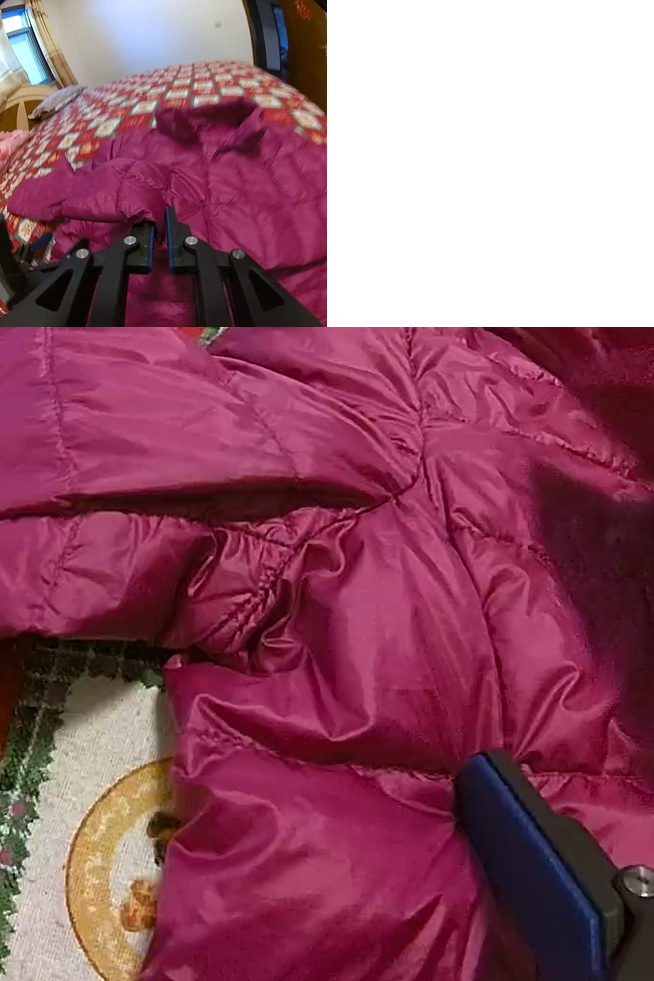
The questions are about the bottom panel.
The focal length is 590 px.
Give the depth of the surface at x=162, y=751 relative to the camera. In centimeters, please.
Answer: 11 cm
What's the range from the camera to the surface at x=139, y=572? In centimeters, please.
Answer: 10 cm
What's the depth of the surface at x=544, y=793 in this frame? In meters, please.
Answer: 0.11 m
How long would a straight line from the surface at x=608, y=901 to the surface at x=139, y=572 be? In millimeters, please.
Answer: 94 mm
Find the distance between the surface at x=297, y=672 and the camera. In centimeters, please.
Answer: 11 cm
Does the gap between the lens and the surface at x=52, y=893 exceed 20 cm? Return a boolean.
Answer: false
